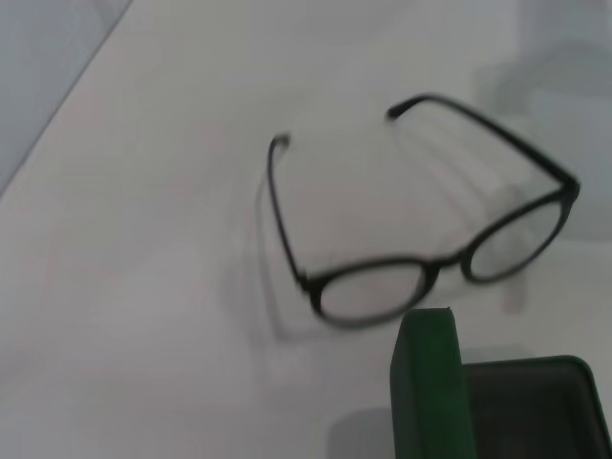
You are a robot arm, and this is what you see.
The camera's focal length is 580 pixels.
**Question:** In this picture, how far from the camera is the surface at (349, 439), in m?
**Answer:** Looks like 0.271 m.

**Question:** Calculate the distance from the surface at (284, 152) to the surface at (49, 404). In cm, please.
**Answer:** Just about 19.8 cm.

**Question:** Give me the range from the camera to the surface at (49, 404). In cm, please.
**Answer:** The depth is 30.0 cm.

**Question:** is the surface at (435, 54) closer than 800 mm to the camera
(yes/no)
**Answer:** Yes

